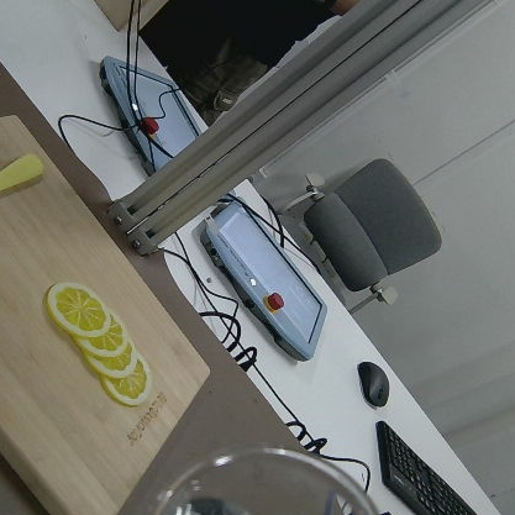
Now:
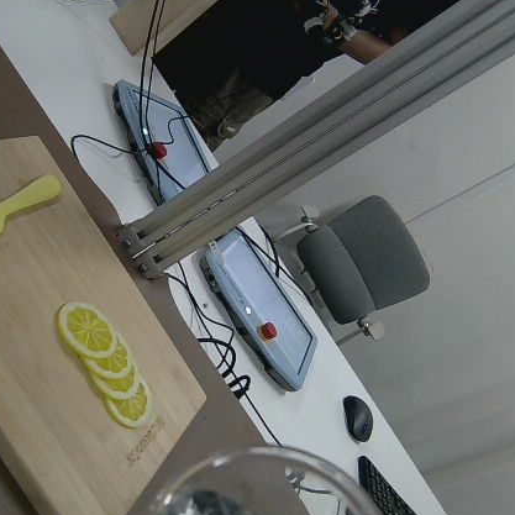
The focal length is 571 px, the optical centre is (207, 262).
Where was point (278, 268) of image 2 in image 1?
[283, 238]
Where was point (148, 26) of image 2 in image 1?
[130, 0]
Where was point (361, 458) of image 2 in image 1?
[379, 424]
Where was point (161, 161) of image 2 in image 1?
[153, 136]
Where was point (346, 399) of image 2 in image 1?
[360, 365]
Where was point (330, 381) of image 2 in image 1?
[343, 348]
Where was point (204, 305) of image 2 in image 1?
[207, 280]
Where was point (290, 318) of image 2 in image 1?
[298, 287]
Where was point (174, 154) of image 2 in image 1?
[167, 129]
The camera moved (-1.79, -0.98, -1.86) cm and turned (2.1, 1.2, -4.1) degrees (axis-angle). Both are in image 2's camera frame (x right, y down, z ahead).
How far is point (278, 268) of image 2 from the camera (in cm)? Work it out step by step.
In image 1: (283, 238)
Lens distortion: small
Without the rotation = (283, 238) rotated by (-2.1, -1.2, 4.1) degrees = (272, 264)
Shift in x = 272 − 278 = -6 px, too small to triangulate
Estimated depth ≈ 125.2 cm
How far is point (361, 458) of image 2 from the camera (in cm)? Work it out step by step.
In image 1: (379, 424)
Lens distortion: small
Without the rotation = (379, 424) rotated by (-2.1, -1.2, 4.1) degrees = (355, 457)
Shift in x = 355 − 361 = -6 px, too small to triangulate
Estimated depth ≈ 114.0 cm
